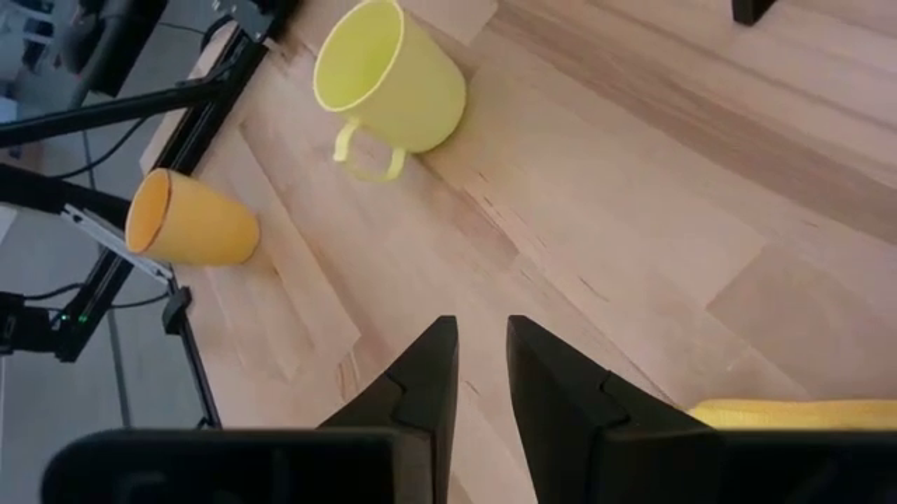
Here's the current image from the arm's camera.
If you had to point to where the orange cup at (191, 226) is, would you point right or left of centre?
left
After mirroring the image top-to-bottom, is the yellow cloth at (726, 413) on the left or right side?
right
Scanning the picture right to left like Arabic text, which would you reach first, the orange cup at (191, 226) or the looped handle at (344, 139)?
the looped handle
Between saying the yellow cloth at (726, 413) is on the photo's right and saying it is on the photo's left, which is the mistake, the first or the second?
the second
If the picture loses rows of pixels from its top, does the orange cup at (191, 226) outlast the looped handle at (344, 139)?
yes
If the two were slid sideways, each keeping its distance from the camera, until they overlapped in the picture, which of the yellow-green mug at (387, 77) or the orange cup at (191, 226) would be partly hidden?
the orange cup
